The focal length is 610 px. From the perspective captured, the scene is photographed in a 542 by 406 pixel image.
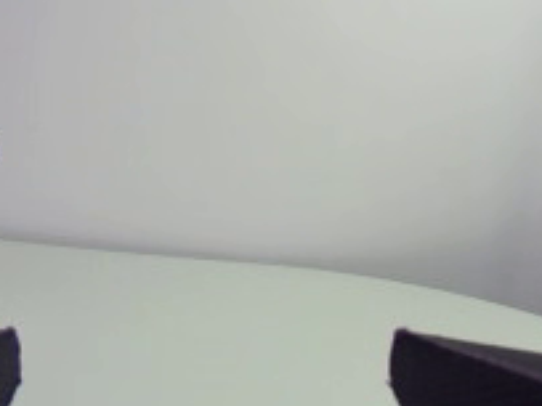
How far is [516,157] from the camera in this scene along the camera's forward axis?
850 mm

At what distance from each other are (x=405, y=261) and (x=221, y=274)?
0.280 m

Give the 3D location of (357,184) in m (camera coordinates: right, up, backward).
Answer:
(0.120, 0.025, -0.831)

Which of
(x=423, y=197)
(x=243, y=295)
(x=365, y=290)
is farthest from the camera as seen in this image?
(x=423, y=197)

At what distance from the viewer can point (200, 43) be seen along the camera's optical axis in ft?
2.507

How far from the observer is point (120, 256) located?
76.4cm

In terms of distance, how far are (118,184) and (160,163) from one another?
2.54 inches

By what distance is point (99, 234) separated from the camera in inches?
31.62

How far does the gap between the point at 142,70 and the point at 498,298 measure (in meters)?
0.629

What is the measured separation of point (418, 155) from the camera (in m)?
0.832

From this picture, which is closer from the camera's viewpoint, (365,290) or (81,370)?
(81,370)

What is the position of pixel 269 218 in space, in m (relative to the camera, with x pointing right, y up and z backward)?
(-0.002, -0.022, -0.828)

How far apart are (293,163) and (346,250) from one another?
148 mm

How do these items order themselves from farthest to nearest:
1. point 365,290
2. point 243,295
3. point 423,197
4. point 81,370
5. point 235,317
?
point 423,197, point 365,290, point 243,295, point 235,317, point 81,370

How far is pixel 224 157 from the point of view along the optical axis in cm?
80.3

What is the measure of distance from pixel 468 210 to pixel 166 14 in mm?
509

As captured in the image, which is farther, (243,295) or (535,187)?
(535,187)

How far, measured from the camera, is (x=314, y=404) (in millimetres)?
471

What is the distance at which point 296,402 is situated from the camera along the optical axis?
473 millimetres

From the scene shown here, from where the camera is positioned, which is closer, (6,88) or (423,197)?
(6,88)

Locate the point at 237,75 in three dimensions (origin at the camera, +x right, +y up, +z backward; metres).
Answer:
(-0.042, 0.167, -0.780)

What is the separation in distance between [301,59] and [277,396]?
1.526ft

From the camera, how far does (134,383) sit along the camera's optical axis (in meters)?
0.465
